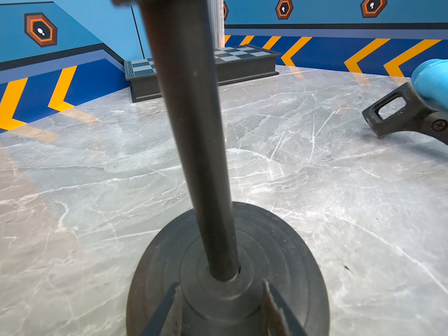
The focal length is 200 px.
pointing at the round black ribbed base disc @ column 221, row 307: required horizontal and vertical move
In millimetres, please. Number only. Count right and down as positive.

-1, +5

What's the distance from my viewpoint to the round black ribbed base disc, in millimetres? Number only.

94

